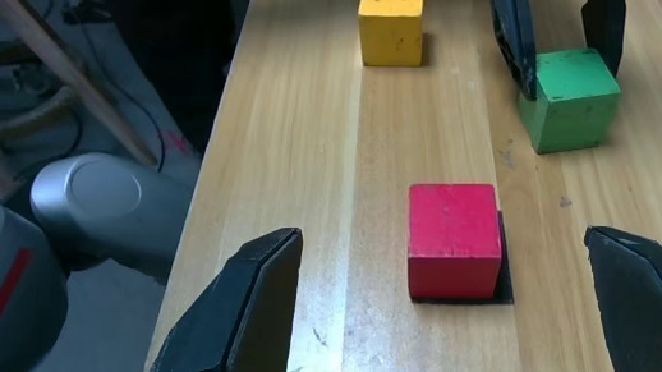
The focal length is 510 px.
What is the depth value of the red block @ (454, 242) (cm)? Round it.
Approximately 21 cm
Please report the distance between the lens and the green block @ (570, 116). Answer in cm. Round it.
Approximately 27 cm
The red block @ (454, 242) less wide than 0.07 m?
Yes
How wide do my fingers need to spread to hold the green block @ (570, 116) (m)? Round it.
Approximately 0.05 m
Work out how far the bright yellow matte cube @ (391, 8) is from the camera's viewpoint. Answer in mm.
Approximately 310 mm
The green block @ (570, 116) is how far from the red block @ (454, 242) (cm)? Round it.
Approximately 11 cm
